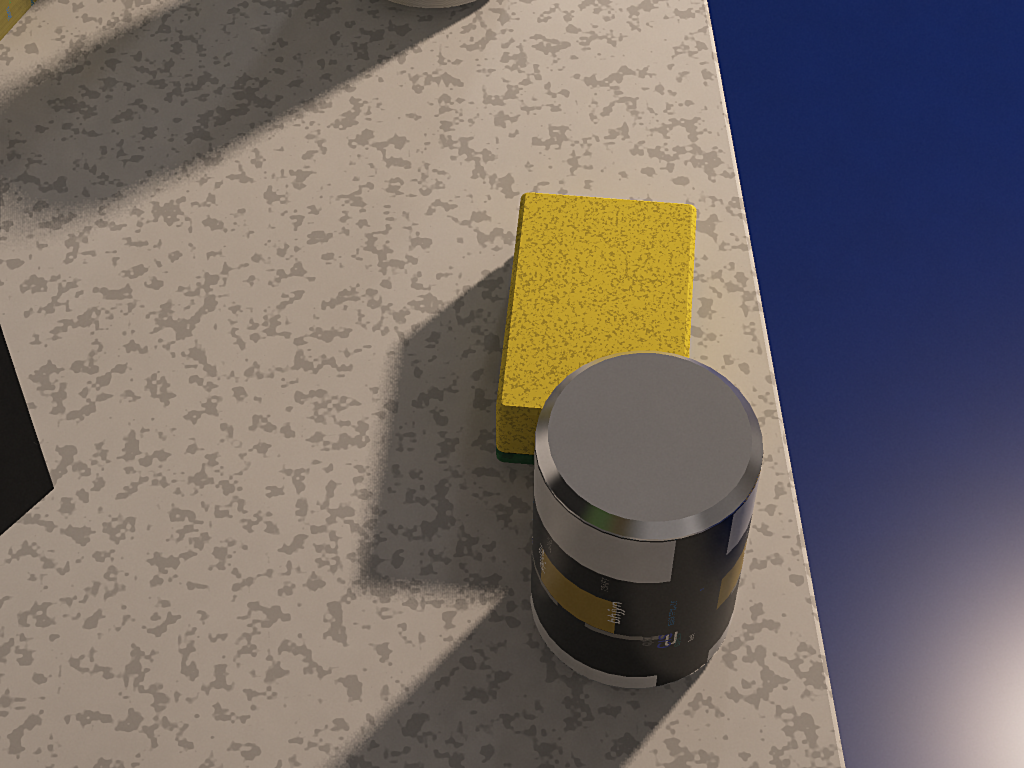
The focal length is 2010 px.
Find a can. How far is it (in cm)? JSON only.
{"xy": [641, 516], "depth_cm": 63.1}
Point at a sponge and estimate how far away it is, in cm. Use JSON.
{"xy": [588, 297], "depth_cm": 77.6}
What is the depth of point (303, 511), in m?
0.76
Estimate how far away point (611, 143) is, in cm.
87.1
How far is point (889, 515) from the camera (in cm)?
182.2
